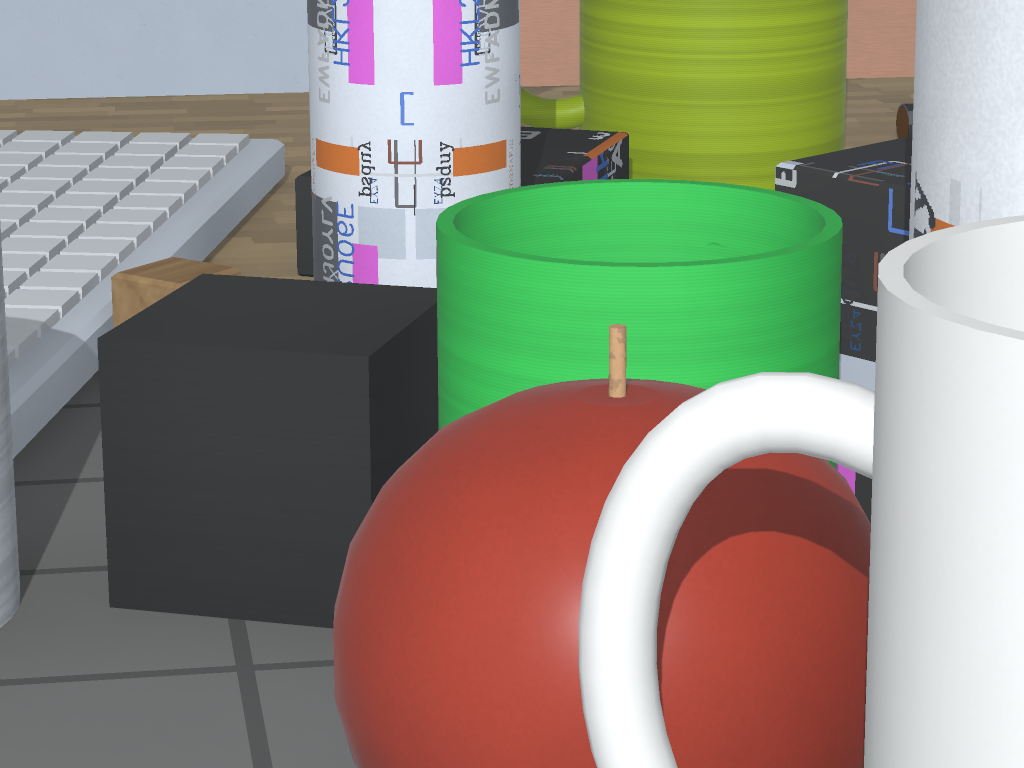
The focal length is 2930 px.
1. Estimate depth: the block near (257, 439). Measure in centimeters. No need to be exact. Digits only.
54
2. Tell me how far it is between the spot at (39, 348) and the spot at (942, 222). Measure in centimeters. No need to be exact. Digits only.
30
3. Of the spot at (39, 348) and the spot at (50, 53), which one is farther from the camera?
spot at (50, 53)
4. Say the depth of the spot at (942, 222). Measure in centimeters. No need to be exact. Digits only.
44
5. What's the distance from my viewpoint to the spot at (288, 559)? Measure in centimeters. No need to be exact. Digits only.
55
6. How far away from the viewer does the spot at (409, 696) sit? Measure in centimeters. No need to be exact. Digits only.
40
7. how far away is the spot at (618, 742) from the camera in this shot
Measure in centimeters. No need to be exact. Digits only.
37
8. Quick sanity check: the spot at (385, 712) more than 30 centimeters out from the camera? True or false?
true
